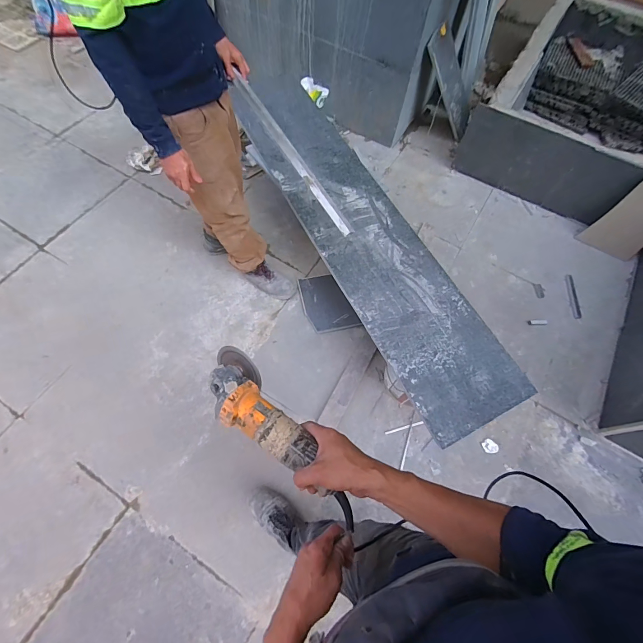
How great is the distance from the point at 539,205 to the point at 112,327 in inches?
98.52

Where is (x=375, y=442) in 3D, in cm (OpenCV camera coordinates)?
(23.2, 51.4, 143.1)

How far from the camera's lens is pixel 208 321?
5.375ft

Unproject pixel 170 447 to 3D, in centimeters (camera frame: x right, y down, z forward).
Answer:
(-61.6, 51.3, 137.1)

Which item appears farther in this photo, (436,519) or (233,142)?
(233,142)

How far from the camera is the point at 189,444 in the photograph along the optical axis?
1378 millimetres

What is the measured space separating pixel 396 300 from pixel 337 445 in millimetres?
887

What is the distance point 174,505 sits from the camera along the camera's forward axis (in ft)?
4.206

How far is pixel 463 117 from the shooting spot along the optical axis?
2305mm

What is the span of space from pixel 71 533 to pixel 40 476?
264mm

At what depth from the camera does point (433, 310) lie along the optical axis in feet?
4.203

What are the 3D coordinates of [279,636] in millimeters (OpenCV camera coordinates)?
(-51, 379, 405)

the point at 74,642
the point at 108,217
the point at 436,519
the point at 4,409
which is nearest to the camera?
the point at 436,519

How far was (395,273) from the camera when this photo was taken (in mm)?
1348

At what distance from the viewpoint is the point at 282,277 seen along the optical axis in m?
1.656

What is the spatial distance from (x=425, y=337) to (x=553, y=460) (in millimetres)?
820

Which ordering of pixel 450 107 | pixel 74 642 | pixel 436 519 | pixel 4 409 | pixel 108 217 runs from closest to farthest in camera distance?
pixel 436 519 < pixel 74 642 < pixel 4 409 < pixel 108 217 < pixel 450 107

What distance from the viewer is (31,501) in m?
1.283

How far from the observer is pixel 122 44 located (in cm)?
76.0

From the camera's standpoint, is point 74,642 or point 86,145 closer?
point 74,642

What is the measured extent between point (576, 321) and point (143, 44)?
2064 millimetres

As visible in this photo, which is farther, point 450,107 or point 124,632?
point 450,107

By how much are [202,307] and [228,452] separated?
27.78 inches
